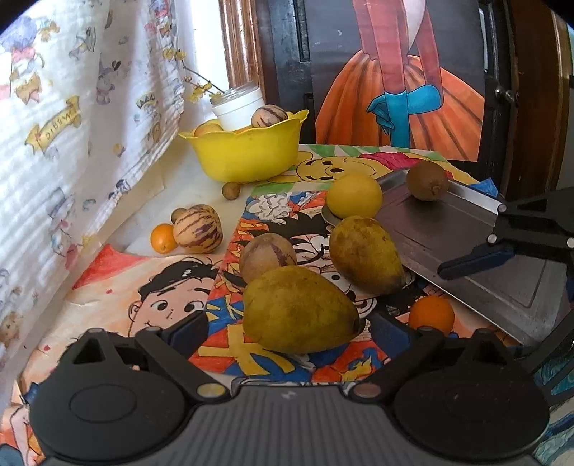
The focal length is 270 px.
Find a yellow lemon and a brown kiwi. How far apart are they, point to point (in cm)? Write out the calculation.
Yellow lemon: at (355, 194), depth ≈ 26.9 cm
Brown kiwi: at (427, 181), depth ≈ 28.6 cm
Gap in the image plane ≈ 10.2 cm
Depth gap = 28.6 − 26.9 = 1.7 cm
Total distance = √(gap in the image plane² + depth gap²) = √(10.2² + 1.7²) = 10.3 cm
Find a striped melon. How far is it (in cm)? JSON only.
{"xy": [198, 232], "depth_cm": 24.5}
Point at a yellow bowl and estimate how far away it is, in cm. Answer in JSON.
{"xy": [254, 154], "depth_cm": 36.8}
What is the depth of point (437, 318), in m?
0.151
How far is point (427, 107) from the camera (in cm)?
66.7
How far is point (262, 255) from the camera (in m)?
0.200
